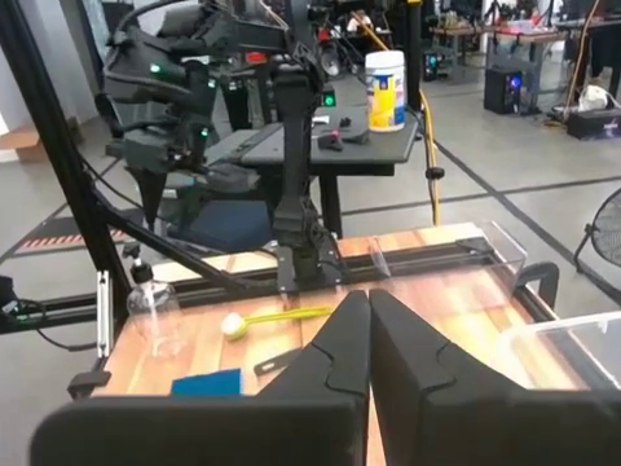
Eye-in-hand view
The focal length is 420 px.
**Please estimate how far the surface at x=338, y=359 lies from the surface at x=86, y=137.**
approx. 6.30 meters

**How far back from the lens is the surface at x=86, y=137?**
approx. 5.52 meters

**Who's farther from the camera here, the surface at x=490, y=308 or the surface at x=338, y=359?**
the surface at x=490, y=308

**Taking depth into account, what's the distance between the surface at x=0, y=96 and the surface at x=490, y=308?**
approx. 5.89 meters

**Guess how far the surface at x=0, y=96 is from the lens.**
approx. 4.88 meters

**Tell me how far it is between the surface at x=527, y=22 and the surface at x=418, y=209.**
approx. 3.56 meters

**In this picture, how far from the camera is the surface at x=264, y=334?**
approx. 0.73 meters

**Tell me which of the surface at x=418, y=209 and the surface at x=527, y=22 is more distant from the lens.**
the surface at x=527, y=22

